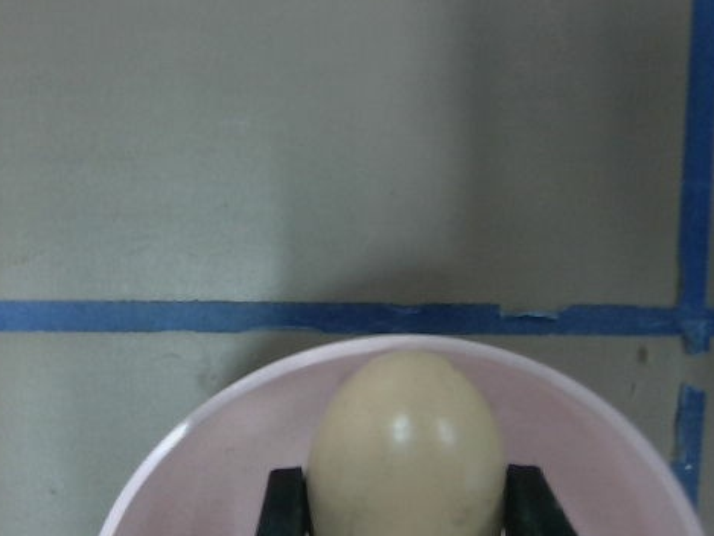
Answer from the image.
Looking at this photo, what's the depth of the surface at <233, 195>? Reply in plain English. 219 millimeters or so.
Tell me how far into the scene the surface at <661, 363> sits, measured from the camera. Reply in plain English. It's about 229 millimeters away.
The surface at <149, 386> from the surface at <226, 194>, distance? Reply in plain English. Roughly 66 millimeters.
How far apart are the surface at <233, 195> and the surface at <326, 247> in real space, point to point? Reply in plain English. About 33 millimeters.
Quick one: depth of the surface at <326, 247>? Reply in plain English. The camera is 221 millimeters from the surface at <326, 247>.
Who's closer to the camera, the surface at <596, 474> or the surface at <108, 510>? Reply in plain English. The closer one is the surface at <596, 474>.
